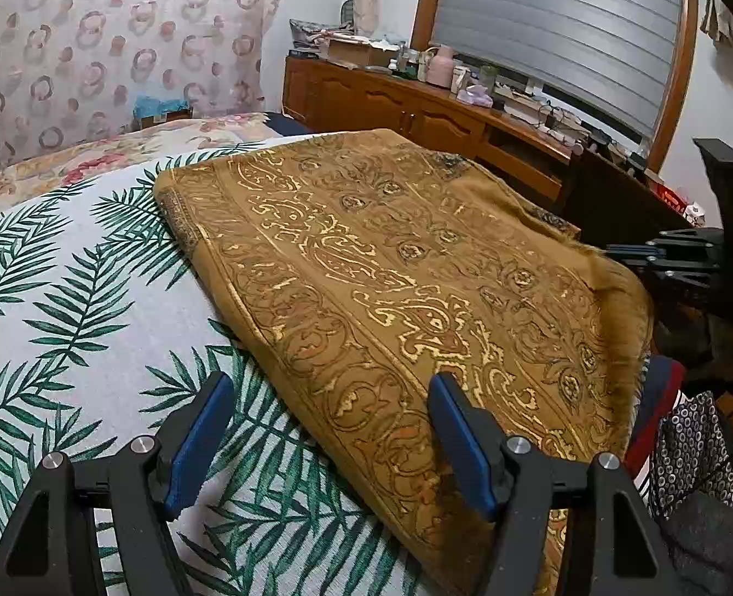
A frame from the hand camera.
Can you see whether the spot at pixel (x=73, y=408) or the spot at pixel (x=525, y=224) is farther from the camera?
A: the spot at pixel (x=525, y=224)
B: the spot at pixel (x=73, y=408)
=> A
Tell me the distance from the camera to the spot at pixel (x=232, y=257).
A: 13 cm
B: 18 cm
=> B
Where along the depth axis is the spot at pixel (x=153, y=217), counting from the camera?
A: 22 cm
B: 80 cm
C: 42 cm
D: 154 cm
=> A
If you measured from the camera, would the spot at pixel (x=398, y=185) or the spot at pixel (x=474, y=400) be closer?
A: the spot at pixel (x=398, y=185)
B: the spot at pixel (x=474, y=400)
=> B
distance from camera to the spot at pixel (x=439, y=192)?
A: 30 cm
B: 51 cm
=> A
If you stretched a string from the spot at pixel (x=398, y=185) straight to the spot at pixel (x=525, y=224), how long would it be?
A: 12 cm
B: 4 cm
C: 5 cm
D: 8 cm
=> A
